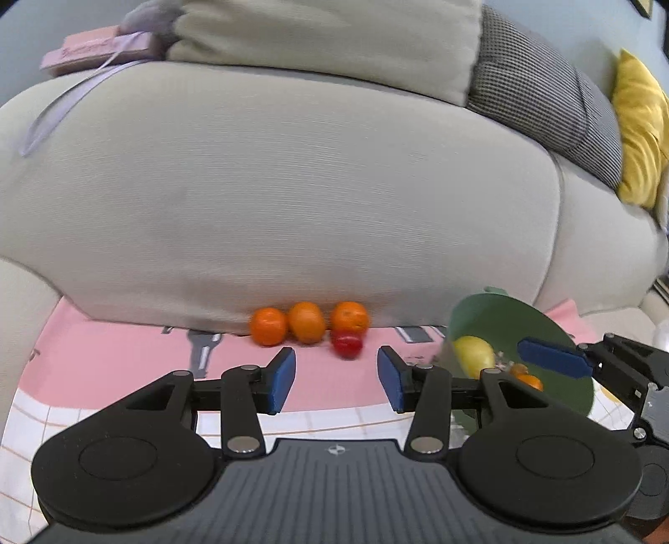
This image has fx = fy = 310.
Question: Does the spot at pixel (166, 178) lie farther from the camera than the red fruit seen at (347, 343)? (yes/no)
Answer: No.

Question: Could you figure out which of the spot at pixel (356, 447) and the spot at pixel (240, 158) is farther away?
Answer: I think the spot at pixel (240, 158).

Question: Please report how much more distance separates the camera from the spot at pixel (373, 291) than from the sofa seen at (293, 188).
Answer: Something like 6.9 centimetres.

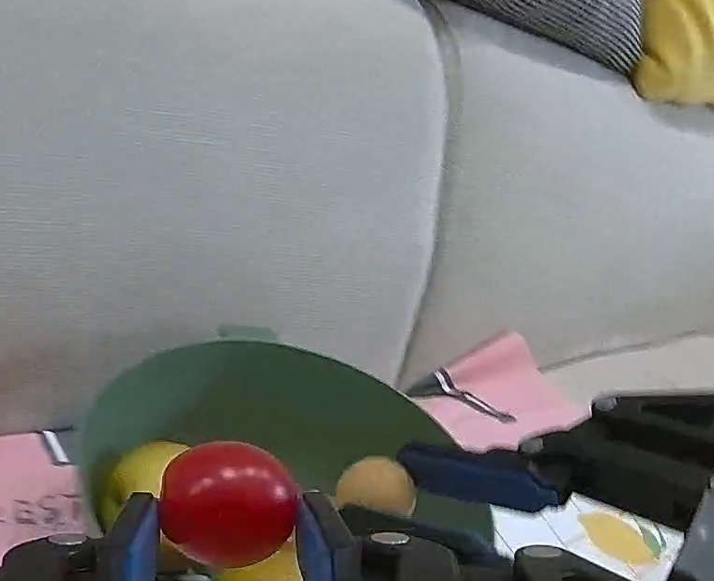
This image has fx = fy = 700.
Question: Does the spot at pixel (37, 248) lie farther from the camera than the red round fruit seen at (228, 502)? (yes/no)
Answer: Yes.

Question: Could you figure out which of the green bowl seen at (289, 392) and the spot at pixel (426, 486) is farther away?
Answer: I think the green bowl seen at (289, 392).

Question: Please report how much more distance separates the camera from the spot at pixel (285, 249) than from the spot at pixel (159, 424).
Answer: Something like 9.7 centimetres.

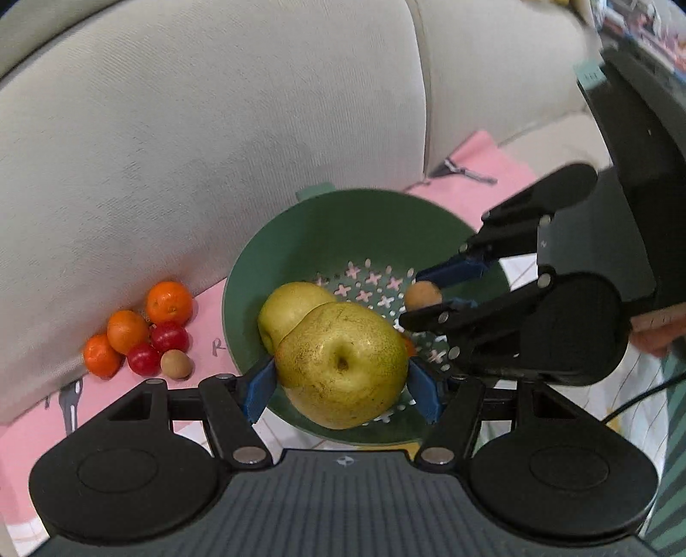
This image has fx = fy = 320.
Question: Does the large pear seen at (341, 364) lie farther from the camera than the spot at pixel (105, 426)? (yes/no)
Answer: Yes.

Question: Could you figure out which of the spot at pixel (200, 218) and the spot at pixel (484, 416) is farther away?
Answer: I think the spot at pixel (200, 218).

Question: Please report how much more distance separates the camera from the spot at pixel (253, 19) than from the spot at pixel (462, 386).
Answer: Something like 9.3 centimetres.

